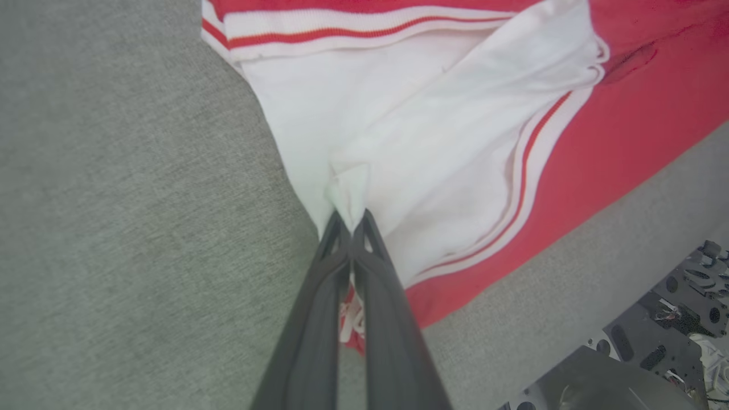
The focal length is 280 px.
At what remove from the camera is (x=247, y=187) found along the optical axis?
0.127 m

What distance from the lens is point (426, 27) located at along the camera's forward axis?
13.5 centimetres

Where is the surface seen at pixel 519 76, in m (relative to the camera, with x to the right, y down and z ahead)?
(0.076, -0.059, 0.136)

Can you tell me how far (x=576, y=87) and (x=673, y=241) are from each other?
0.135 meters

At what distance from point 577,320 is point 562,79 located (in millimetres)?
138

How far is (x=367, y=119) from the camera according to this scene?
0.130m

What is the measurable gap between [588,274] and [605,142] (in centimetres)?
7.7

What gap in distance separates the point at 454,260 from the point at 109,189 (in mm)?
162

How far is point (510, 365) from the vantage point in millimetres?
153

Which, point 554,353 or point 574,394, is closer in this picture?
point 554,353

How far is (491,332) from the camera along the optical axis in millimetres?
150

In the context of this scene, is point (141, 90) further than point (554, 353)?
No

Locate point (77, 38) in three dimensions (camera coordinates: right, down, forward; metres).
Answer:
(-0.137, -0.075, 0.124)

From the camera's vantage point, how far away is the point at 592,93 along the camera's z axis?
149 mm

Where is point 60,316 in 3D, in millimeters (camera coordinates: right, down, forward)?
(-134, 54, 113)

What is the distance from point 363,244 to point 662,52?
219 millimetres

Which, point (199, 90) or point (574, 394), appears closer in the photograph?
point (199, 90)

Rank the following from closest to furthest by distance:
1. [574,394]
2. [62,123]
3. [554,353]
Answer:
[62,123] → [554,353] → [574,394]

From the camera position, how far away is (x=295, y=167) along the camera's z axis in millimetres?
130

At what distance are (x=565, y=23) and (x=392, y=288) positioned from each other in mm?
165

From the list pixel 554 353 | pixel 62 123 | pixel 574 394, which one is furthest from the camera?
pixel 574 394

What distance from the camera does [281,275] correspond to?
0.421 feet

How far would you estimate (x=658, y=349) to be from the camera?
42.1 centimetres
